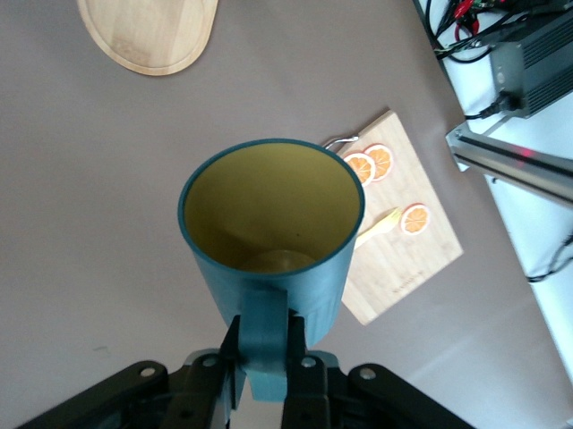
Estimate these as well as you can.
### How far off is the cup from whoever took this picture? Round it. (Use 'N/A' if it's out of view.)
0.20 m

